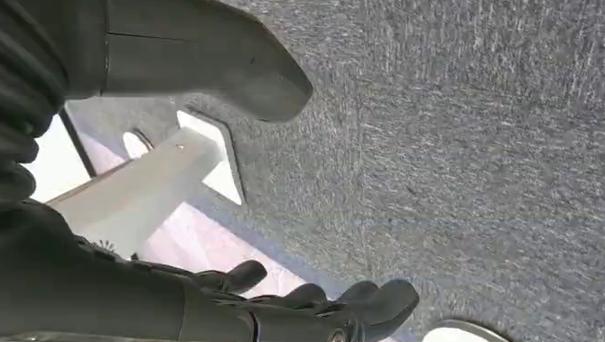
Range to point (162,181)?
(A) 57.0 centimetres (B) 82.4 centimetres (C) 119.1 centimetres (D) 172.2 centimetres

C

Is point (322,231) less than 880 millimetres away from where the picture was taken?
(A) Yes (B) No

B

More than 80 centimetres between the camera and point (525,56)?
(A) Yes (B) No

B

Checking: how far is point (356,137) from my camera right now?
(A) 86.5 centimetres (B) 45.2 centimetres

A

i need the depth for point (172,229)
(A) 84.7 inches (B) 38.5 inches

A

